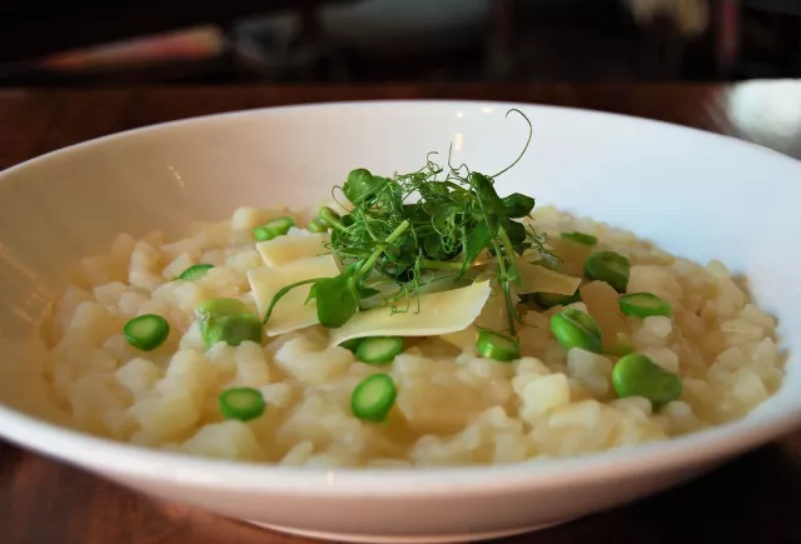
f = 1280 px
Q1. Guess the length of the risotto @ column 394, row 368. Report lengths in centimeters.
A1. 18.0 centimetres

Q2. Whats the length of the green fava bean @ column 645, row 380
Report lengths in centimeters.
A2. 1.7 centimetres

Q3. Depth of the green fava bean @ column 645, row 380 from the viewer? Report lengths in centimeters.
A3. 29.9 centimetres

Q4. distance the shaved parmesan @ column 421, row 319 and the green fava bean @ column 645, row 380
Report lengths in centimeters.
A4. 5.6 centimetres

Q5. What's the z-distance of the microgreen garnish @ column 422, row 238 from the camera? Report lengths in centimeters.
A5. 33.6 centimetres

